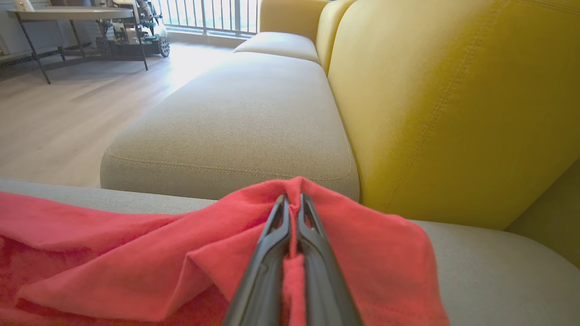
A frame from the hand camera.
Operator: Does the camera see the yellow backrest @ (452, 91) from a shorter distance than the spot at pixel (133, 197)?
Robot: yes
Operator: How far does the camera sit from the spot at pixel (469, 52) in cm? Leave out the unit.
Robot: 28.2
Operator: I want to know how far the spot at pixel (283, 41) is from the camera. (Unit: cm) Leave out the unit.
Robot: 169.6
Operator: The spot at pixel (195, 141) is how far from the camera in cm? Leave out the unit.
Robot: 50.2
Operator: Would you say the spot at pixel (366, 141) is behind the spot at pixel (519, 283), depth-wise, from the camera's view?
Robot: yes
